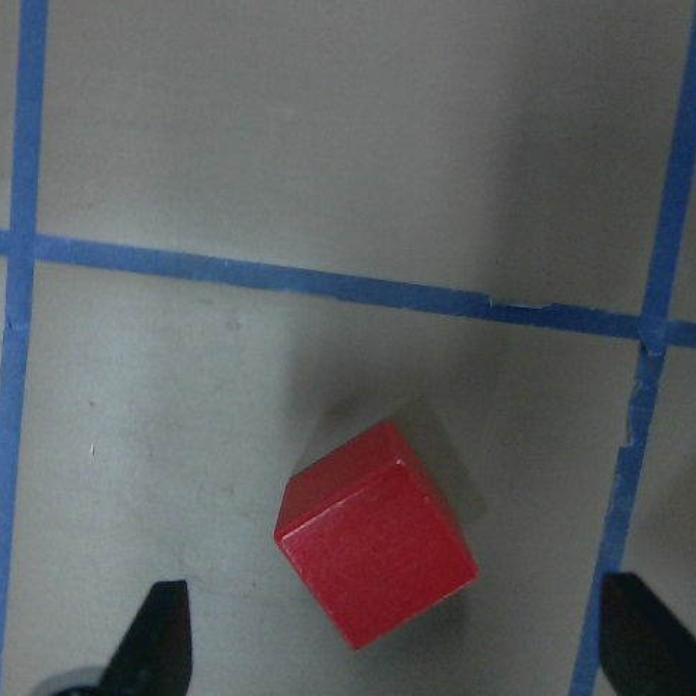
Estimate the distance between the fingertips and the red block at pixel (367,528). Looks like 0.051 metres.
